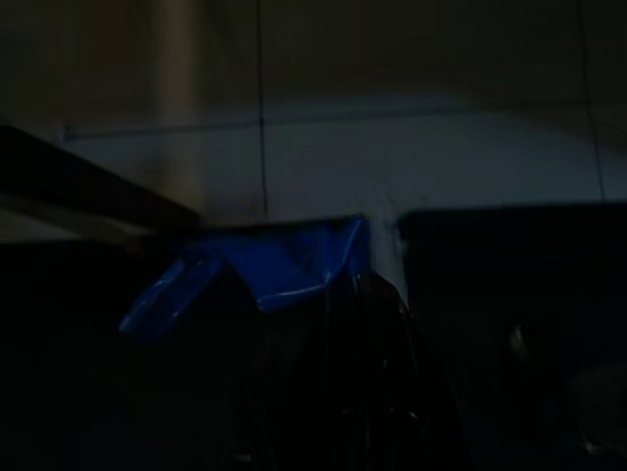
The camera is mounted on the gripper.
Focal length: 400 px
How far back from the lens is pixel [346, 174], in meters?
Around 0.707 m
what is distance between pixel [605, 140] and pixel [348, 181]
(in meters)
Around 0.471 m
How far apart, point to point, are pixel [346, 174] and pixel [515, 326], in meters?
Around 0.384 m
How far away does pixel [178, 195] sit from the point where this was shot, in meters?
Around 0.712 m
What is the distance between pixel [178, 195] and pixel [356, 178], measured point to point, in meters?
Around 0.318 m
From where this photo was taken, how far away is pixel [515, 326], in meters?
Around 0.663 m
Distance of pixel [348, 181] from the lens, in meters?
Around 0.704 m
